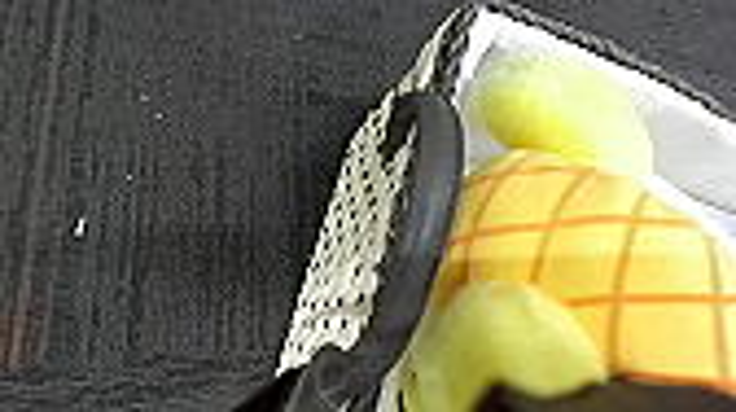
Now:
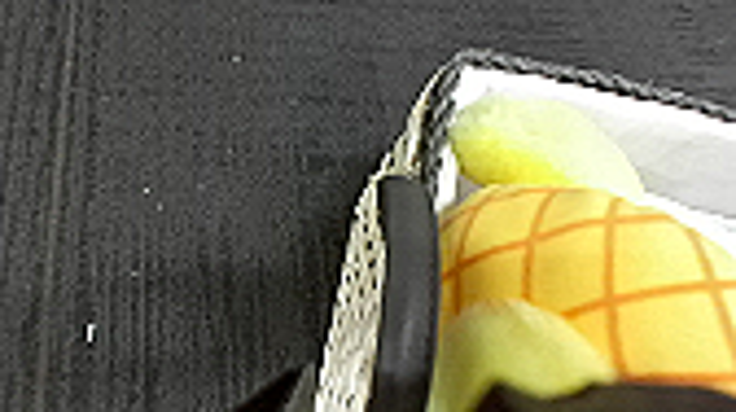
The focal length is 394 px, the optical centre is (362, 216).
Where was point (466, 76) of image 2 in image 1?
[482, 16]
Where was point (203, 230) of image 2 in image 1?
[199, 145]
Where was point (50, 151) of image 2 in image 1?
[47, 42]
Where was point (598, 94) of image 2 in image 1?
[588, 54]
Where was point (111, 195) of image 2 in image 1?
[109, 96]
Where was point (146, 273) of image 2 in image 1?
[140, 178]
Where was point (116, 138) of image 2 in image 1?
[116, 40]
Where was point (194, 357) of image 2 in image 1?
[182, 262]
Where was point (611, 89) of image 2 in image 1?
[599, 53]
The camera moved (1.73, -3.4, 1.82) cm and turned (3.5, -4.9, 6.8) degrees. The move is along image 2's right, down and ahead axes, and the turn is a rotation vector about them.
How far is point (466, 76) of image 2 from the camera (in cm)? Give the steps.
In image 1: (482, 16)
Lens distortion: small
With the camera's turn undone = (482, 16) rotated by (-3.5, 4.9, -6.8) degrees = (492, 26)
Shift in y = 26 − 76 = -50 px
Pixels from centre = 26 − 216 = -190 px
Depth = (focal length × move down − pixels from centre × move ahead) / shift = (394 × (-3.4) − (-190) × 1.82) / (-50) = (-1339.6 − (-345.8)) / (-50) = -993.8 / (-50) = 19.9 cm
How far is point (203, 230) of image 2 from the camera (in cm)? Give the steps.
In image 1: (199, 145)
Lens distortion: small
With the camera's turn undone = (199, 145) rotated by (-3.5, 4.9, -6.8) degrees = (233, 188)
Shift in y = 188 − 230 = -42 px
Pixels from centre = 188 − 216 = -28 px
Depth = (focal length × move down − pixels from centre × move ahead) / shift = (394 × (-3.4) − (-28) × 1.82) / (-42) = (-1339.6 − (-50.96)) / (-42) = -1288.64 / (-42) = 30.7 cm
